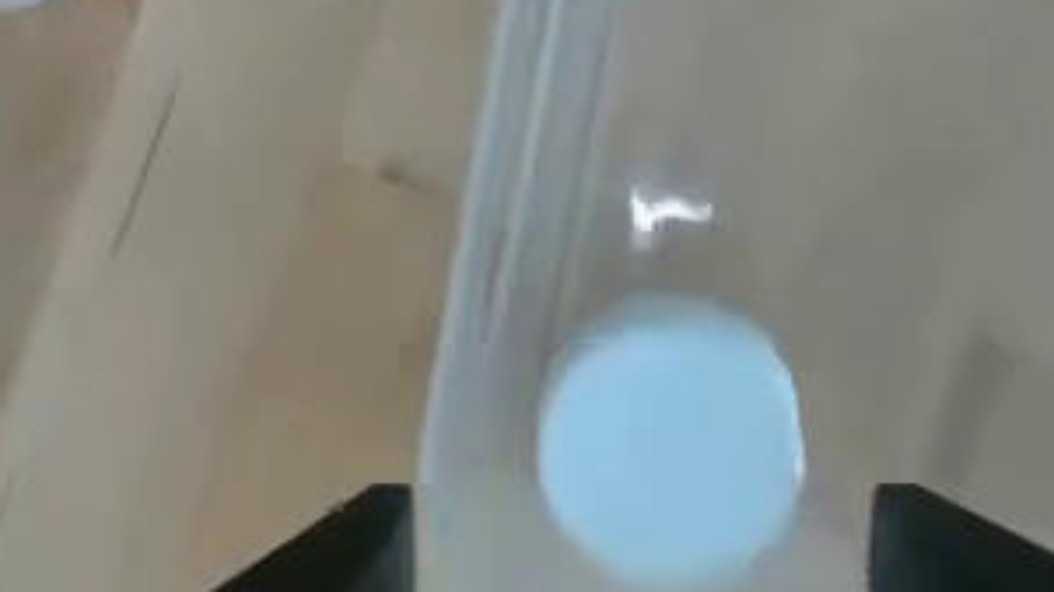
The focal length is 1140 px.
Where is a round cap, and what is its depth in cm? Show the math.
Pixel: (674, 460)
Edge pixels: (541, 443), (800, 443)
Size in pixels = 800 - 541 = 259 px
True size ≈ 3.5 cm
Depth = focal length * true size / size in pixels = 1140 * 3.5 / 259 = 15.4 cm
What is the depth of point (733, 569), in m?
0.155
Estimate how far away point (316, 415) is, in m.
0.232
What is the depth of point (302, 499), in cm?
23.4
